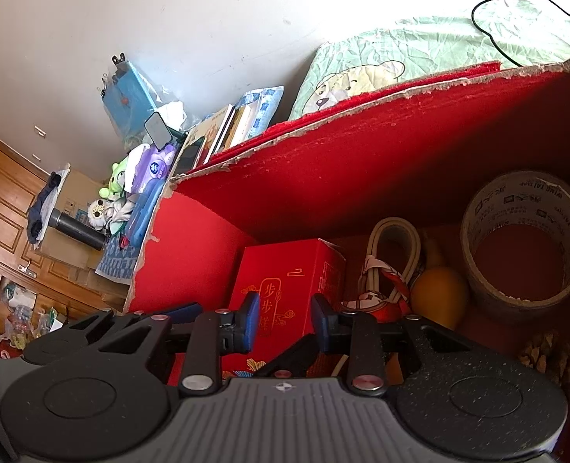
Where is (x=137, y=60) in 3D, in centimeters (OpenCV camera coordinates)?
(-37.9, -43.7, 58.3)

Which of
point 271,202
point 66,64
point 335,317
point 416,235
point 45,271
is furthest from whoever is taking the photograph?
point 45,271

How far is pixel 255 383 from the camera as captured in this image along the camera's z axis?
5.7cm

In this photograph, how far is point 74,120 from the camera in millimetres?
904

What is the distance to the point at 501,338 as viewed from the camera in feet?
0.442

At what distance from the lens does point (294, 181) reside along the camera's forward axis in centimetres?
19.0

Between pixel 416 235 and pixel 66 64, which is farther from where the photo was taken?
pixel 66 64

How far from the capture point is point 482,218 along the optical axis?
0.496 ft

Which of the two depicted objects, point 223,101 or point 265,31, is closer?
point 265,31

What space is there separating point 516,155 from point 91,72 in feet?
3.255

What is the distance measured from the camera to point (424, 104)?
0.113 meters

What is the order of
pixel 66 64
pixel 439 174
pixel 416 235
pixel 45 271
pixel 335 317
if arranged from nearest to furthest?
pixel 335 317 → pixel 439 174 → pixel 416 235 → pixel 66 64 → pixel 45 271

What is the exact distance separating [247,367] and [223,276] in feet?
0.287

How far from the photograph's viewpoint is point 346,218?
0.220m

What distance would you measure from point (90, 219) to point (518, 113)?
1.062 metres

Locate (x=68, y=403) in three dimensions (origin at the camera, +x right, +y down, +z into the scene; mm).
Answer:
(-45, 36, 39)

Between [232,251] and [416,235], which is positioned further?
[232,251]

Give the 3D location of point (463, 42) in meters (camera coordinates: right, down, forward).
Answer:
(0.233, -0.245, 0.263)

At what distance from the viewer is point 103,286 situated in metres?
0.995

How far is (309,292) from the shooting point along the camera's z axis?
0.195 m

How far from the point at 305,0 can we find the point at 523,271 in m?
0.510

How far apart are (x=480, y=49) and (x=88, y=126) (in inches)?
49.36

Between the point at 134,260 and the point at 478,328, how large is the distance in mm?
599
